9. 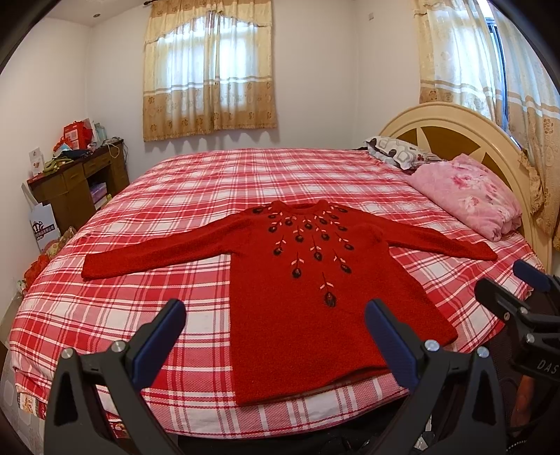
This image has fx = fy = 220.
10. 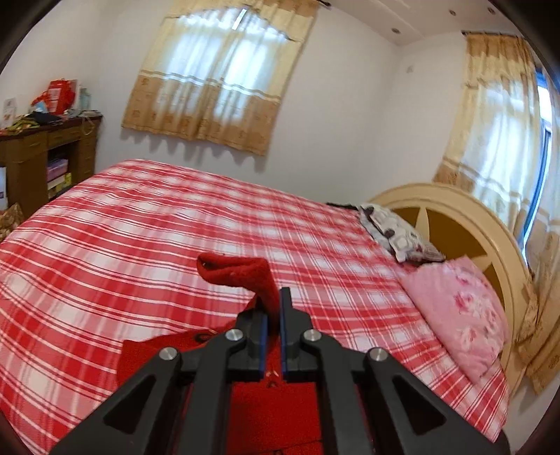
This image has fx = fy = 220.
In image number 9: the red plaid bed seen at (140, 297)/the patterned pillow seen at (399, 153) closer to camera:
the red plaid bed
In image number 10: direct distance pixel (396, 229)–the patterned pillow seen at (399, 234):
44 mm
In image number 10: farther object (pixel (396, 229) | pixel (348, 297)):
pixel (396, 229)
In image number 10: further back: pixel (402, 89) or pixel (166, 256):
pixel (402, 89)
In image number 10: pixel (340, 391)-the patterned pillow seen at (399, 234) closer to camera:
pixel (340, 391)
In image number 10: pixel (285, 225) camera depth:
891 mm
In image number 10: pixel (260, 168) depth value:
2032 mm
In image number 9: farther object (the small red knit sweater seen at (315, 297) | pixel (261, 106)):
pixel (261, 106)
